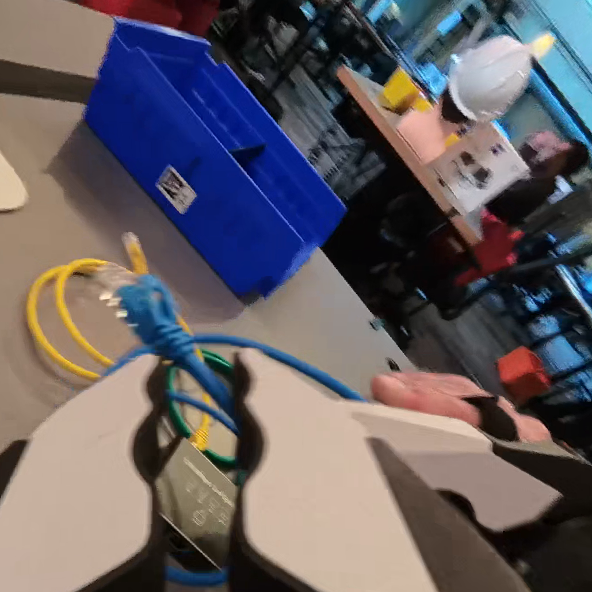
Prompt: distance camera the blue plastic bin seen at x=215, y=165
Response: 492 mm.

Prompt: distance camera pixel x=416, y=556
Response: 68 mm.

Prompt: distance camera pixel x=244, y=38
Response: 4110 mm.

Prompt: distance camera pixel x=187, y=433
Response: 337 mm.

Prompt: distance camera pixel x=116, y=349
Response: 350 mm.

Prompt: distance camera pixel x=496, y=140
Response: 2030 mm.

